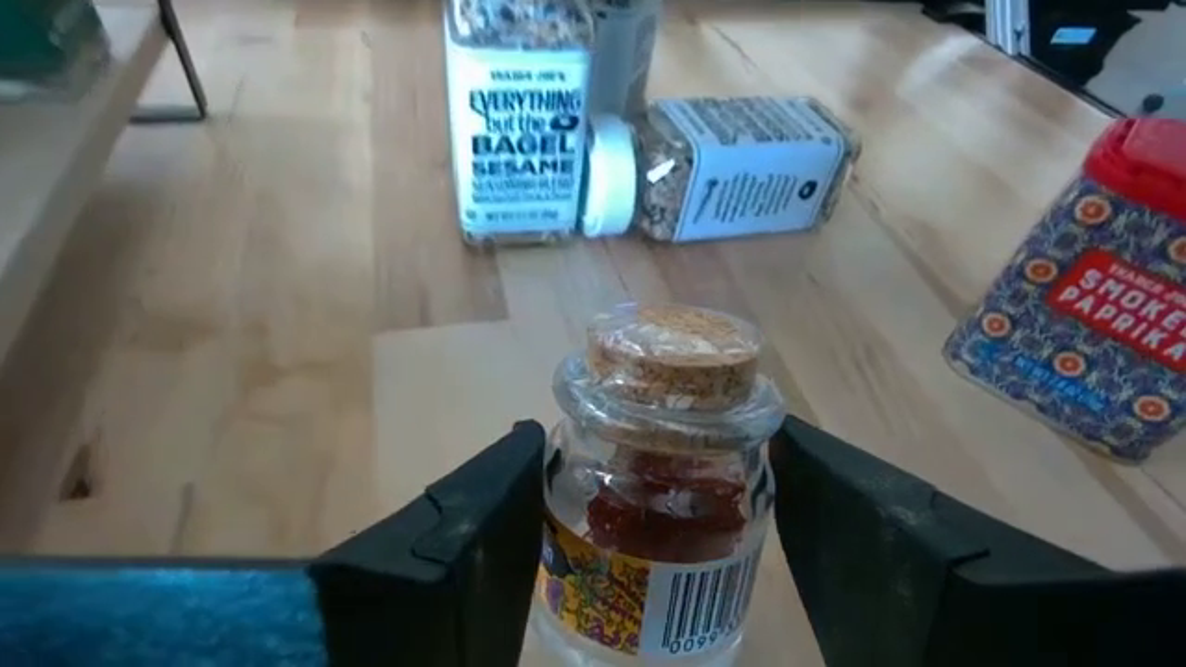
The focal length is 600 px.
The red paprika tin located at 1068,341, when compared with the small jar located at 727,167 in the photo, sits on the right.
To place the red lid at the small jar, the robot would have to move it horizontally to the left in the image.
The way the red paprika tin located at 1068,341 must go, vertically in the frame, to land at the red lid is up.
